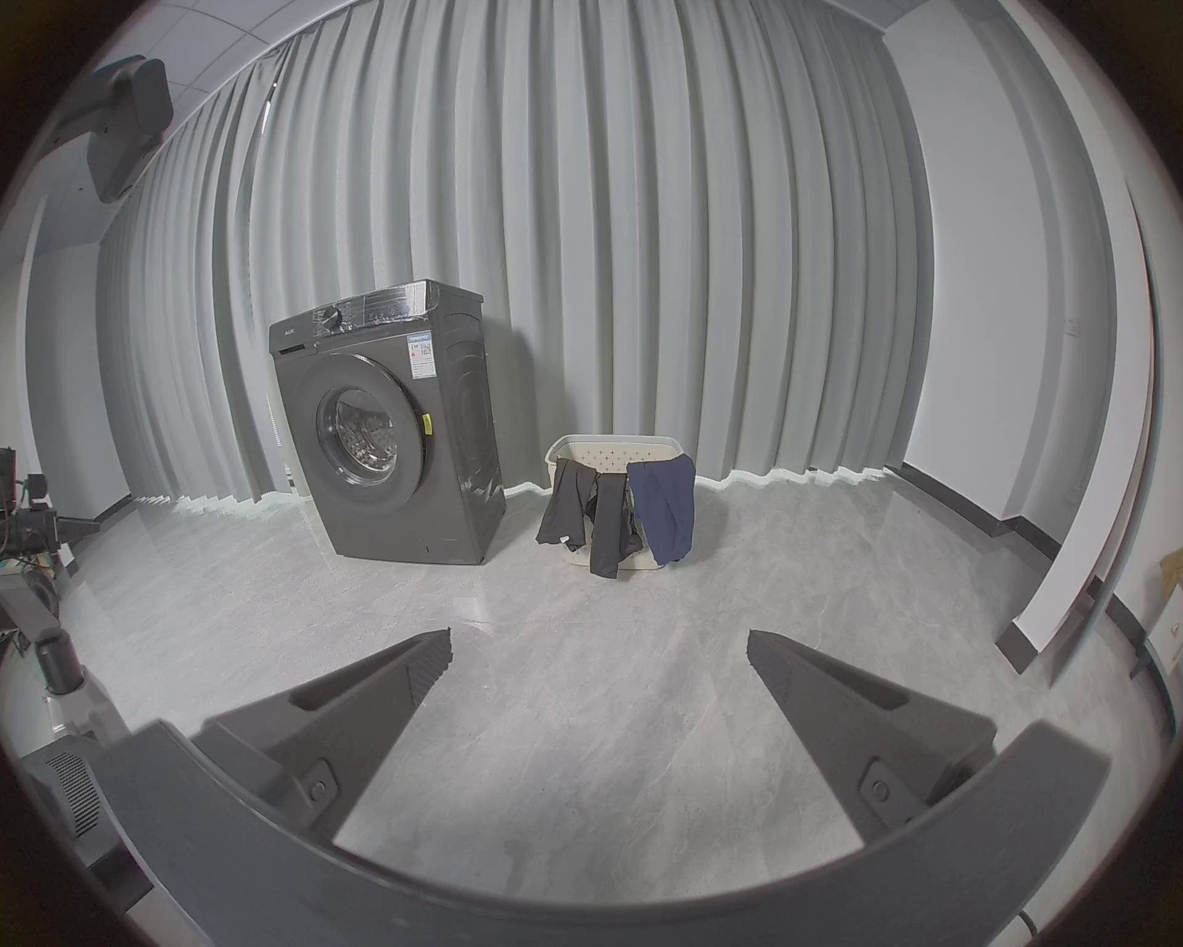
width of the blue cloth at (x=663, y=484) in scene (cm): 14.5
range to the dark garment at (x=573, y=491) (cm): 80.7
